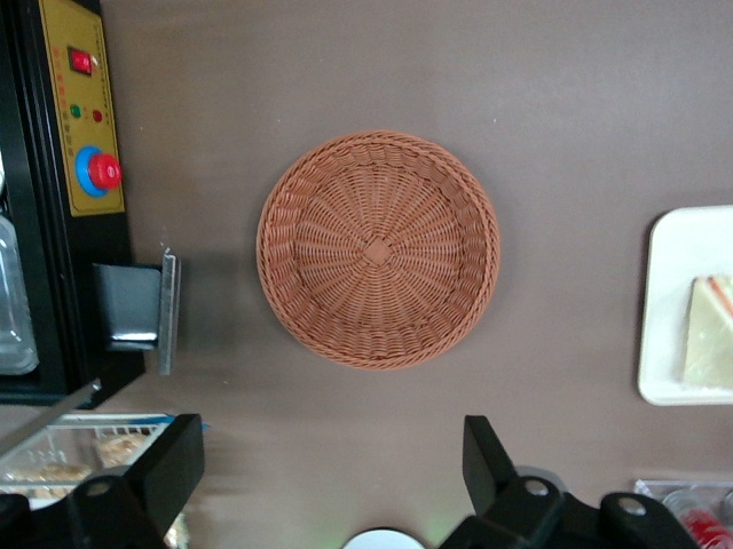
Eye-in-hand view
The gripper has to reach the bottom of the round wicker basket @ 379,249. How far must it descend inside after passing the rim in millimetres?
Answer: 42
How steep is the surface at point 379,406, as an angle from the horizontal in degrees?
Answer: 0
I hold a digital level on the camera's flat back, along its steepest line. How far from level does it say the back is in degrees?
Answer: 14
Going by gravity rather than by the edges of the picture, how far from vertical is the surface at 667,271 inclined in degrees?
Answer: 89
